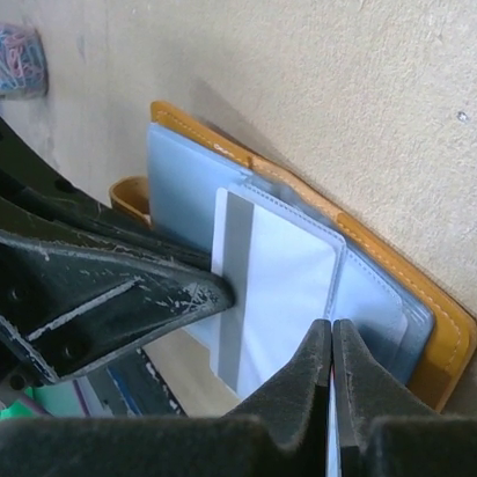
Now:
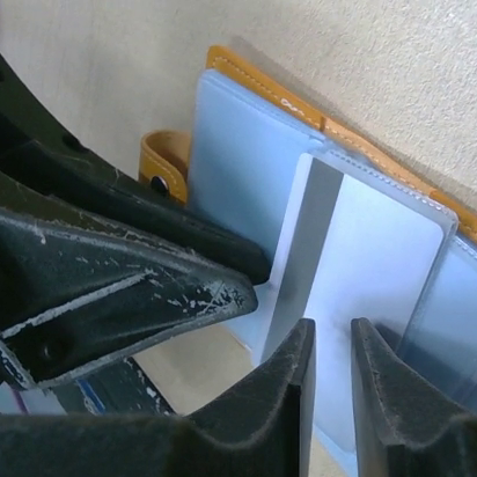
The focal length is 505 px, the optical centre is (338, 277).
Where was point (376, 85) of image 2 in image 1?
[291, 131]
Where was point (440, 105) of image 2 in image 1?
[333, 147]
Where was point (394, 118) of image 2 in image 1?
[305, 159]
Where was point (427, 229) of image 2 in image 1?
[323, 250]
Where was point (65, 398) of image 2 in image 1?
[117, 411]
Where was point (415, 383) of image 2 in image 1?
on the gripper
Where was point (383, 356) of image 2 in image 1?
on the gripper
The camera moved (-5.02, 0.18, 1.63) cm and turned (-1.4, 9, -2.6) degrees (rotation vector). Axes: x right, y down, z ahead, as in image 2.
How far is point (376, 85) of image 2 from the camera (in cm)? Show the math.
Same point in image 1: (291, 131)
Lens distortion: small
Without the rotation = (291, 131) rotated by (1.4, -9, 2.6) degrees = (216, 110)
Shift in x = 216 - 376 = -160 px
Pixels from centre = 216 - 338 = -122 px
Depth = (focal length * move right - pixels from centre * move ahead) / shift = (505 * (-5.02) - (-122) * 1.63) / (-160) = (-2535.1 - (-198.86)) / (-160) = -2336.24 / (-160) = 14.6 cm
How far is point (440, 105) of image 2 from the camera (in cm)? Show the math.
Same point in image 1: (333, 147)
Lens distortion: small
Without the rotation = (333, 147) rotated by (1.4, -9, 2.6) degrees = (259, 130)
Shift in x = 259 - 440 = -181 px
Pixels from centre = 259 - 338 = -79 px
Depth = (focal length * move right - pixels from centre * move ahead) / shift = (505 * (-5.02) - (-79) * 1.63) / (-181) = (-2535.1 - (-128.77)) / (-181) = -2406.33 / (-181) = 13.3 cm
